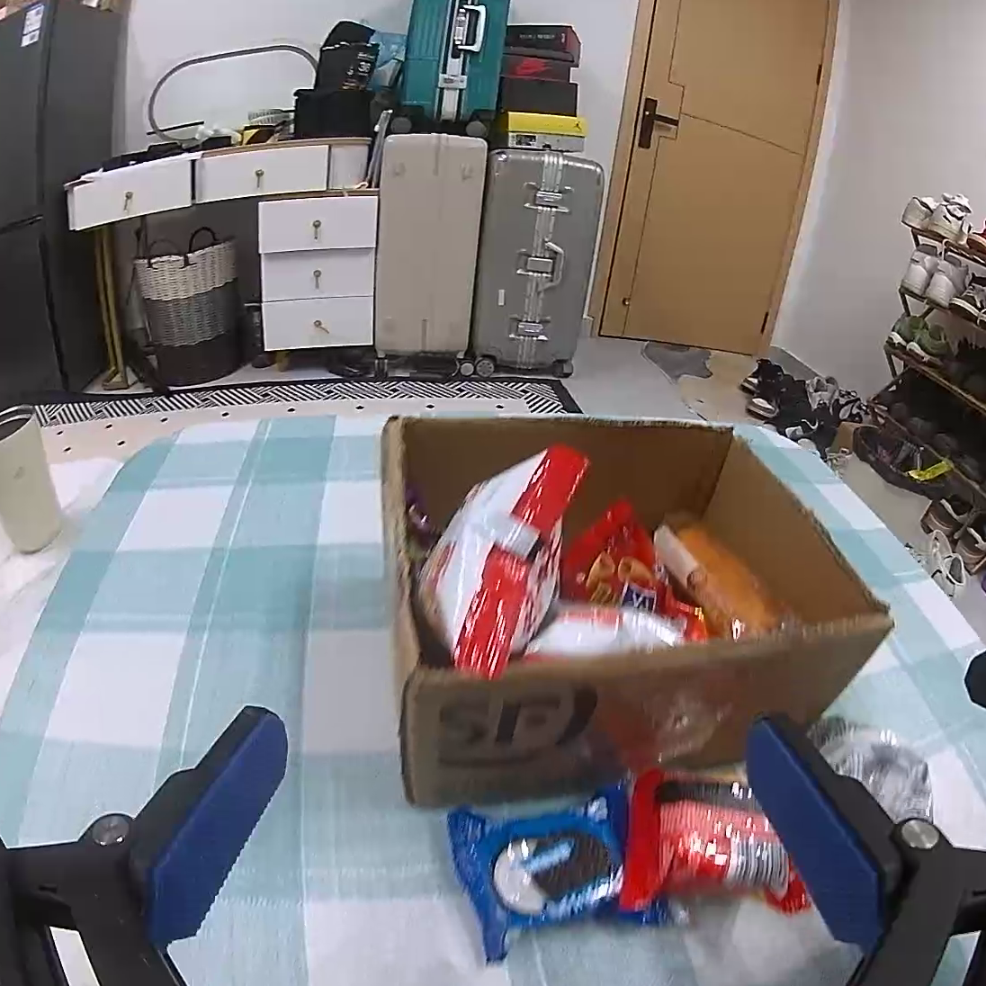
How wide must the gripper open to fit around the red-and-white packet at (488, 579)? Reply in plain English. The red-and-white packet at (488, 579): about 43 mm.
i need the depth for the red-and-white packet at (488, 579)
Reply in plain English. The camera is 181 mm from the red-and-white packet at (488, 579).
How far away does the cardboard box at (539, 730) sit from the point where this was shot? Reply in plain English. It's 184 mm away.
